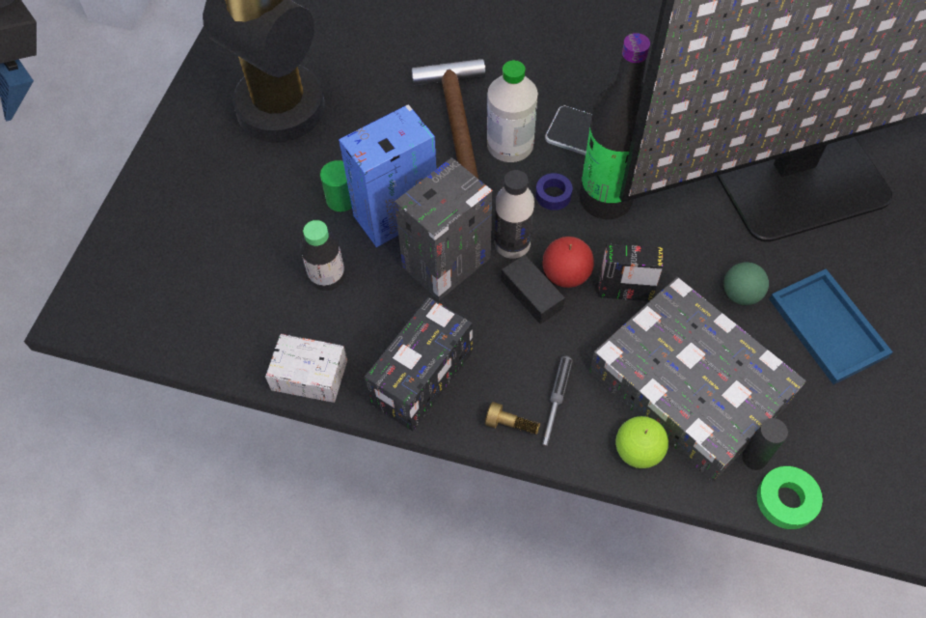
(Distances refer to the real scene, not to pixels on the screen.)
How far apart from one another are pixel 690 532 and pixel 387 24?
109.9cm

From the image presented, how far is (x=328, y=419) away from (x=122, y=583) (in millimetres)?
872

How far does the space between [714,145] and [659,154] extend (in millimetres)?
79

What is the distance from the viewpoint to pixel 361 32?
153.1 centimetres

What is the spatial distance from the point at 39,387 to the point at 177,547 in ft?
1.594

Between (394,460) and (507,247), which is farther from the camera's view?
(394,460)

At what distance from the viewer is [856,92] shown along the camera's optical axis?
1.223 m

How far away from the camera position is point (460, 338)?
116.8 cm

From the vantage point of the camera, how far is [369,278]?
130.5cm

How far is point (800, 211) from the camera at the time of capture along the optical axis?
4.390ft

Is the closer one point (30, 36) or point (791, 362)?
point (30, 36)

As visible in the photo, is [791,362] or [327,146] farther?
[327,146]

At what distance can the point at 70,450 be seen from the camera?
1.956m

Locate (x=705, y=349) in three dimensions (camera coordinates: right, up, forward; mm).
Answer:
(299, -49, 1179)

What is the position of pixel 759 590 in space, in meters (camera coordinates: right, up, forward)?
(0.558, -0.529, 1.802)

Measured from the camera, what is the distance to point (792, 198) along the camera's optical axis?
53.14 inches

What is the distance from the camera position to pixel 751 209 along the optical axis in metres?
1.342
